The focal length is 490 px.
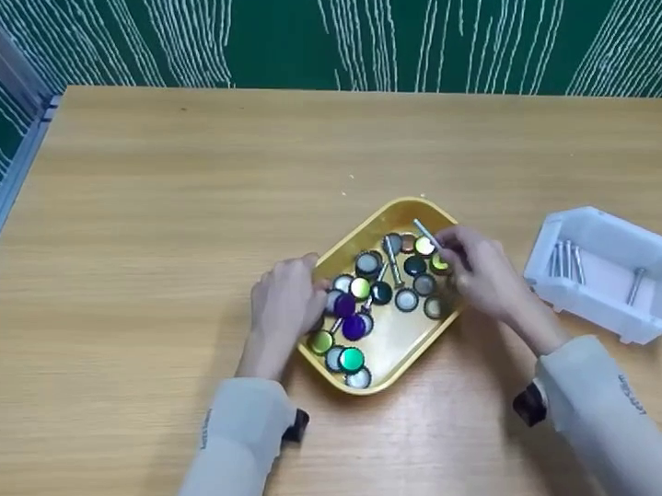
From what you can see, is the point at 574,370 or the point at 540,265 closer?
the point at 574,370

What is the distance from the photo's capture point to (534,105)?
76.5 cm

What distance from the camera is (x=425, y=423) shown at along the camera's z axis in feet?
1.80

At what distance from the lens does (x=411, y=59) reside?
0.74m

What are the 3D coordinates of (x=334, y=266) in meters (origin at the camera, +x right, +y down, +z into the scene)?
(0.006, 0.023, 0.625)

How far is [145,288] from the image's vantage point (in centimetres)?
65.1

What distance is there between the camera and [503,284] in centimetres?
47.4

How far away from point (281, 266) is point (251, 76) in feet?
1.28

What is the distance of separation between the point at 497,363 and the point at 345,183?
0.33 meters

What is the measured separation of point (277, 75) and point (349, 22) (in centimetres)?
16.0

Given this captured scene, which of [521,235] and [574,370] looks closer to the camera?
[574,370]

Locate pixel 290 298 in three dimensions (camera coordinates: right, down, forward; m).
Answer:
(-0.041, 0.053, 0.531)

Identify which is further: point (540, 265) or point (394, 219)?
point (394, 219)

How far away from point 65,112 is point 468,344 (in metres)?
0.71

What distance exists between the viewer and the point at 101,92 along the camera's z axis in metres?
0.83

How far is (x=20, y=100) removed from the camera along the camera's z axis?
84.8 centimetres

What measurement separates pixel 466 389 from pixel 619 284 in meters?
0.26

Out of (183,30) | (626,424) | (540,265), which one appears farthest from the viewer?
(183,30)

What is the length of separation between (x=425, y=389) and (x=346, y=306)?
136 mm

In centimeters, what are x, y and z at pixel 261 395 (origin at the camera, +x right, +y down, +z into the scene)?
(-6.3, 13.6, 46.9)

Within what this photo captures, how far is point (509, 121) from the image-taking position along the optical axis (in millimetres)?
755

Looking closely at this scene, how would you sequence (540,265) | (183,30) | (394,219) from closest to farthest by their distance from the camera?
1. (540,265)
2. (394,219)
3. (183,30)

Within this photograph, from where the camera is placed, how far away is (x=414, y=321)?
60.7 centimetres
